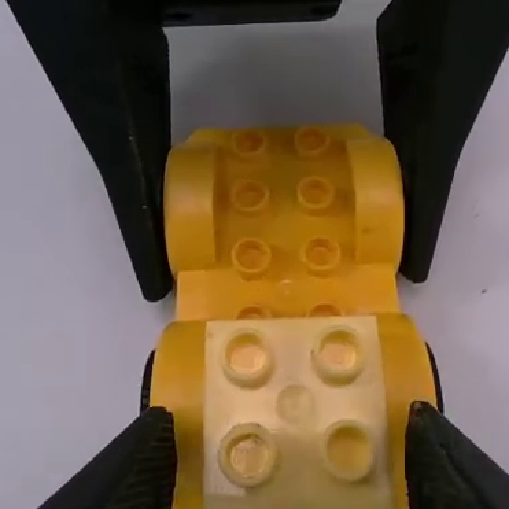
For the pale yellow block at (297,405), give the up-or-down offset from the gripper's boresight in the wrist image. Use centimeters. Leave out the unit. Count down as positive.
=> -0.6
